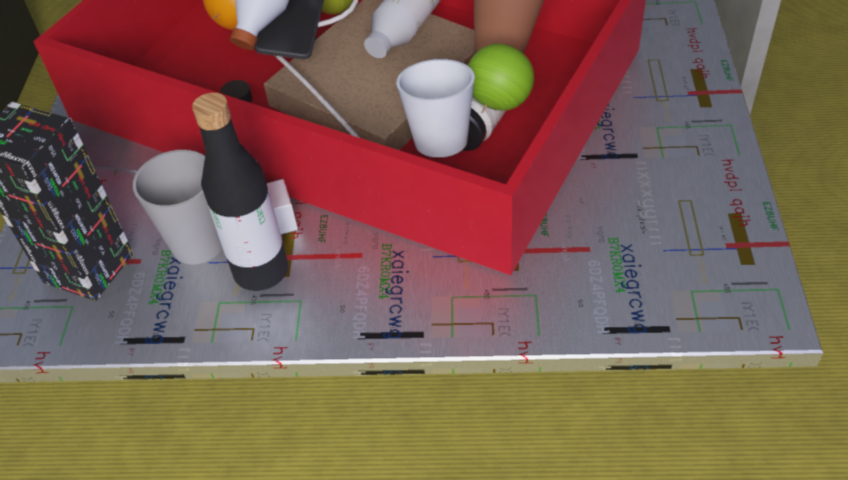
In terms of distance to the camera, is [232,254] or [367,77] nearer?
[232,254]

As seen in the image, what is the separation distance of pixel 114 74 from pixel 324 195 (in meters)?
0.275

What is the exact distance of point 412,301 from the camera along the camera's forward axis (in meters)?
0.961

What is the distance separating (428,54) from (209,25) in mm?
330

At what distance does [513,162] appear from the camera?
107.4 centimetres

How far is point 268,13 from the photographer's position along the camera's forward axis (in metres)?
1.108

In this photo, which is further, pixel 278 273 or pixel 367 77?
pixel 367 77

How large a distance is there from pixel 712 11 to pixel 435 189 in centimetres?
54.4

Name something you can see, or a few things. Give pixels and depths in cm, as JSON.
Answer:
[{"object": "bottle", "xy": [396, 24], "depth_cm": 112.4}]

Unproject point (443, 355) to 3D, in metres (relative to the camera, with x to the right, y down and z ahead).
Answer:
(0.019, 0.112, 0.917)

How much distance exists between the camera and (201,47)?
4.098 feet

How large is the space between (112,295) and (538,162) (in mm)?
465

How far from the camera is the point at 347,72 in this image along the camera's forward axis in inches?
44.86

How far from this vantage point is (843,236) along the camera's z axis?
1997 millimetres

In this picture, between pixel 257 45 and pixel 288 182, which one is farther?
pixel 257 45

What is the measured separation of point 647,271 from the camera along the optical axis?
3.175ft

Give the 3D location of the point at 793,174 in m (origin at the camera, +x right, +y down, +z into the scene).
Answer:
(0.832, -0.148, 2.121)

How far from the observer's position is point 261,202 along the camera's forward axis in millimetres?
902
